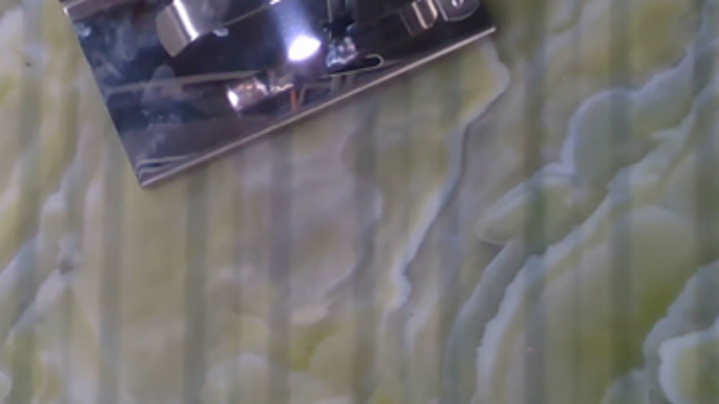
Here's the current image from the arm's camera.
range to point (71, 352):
414 mm
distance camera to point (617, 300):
438 mm
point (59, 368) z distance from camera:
413 mm
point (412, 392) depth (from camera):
428 mm
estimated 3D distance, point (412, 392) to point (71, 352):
160 mm
